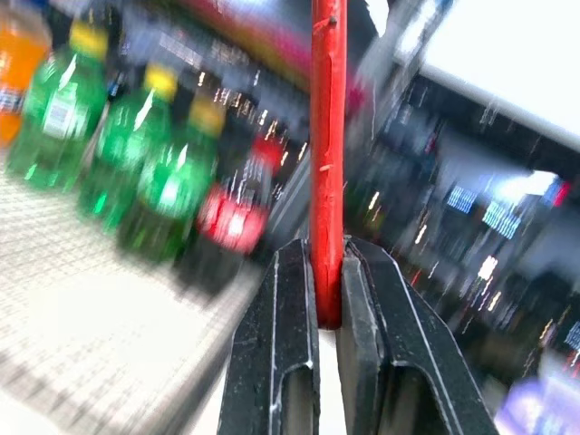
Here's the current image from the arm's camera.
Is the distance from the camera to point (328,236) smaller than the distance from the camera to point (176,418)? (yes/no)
yes
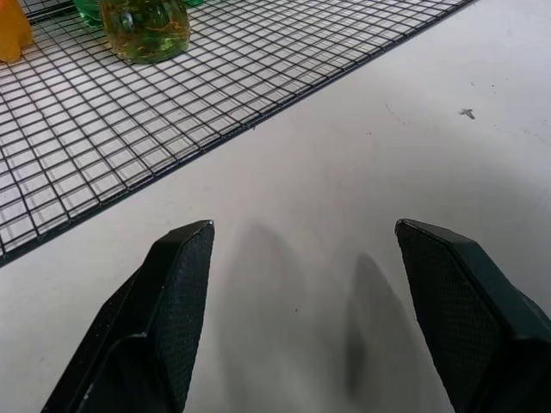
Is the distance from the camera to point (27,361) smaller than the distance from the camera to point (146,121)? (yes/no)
yes
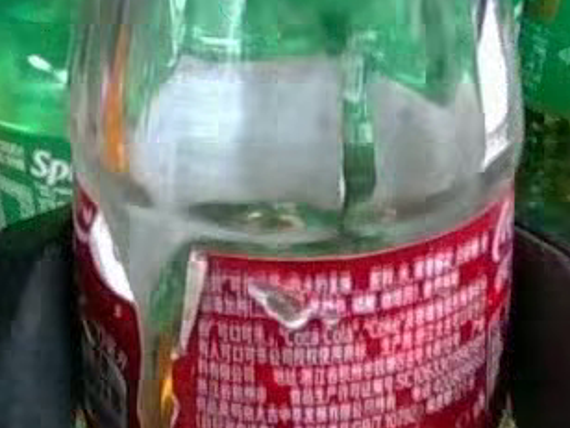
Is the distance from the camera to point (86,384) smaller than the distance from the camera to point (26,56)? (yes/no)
yes
